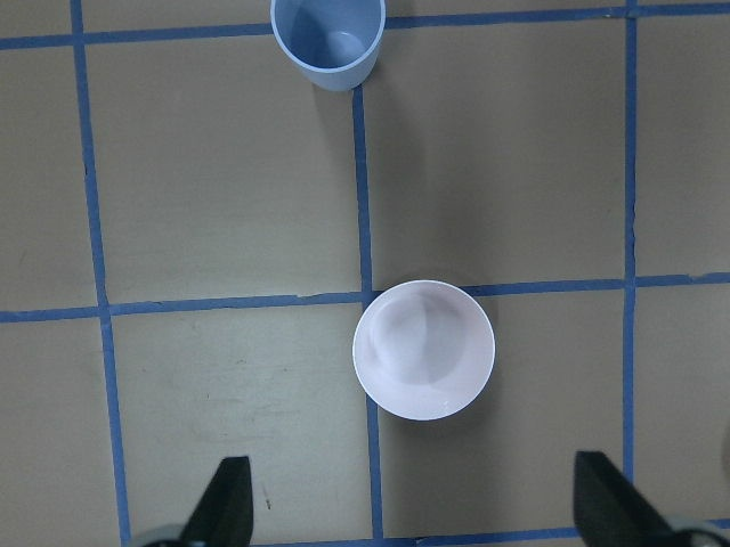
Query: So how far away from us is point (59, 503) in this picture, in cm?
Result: About 49.6 cm.
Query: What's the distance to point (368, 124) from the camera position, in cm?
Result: 46.5 cm or so.
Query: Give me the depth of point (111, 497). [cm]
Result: Looks like 49.6 cm.
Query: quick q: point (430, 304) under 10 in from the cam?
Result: no
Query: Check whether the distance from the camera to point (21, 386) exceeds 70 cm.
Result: no
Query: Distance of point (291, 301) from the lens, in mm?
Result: 479 mm, roughly.
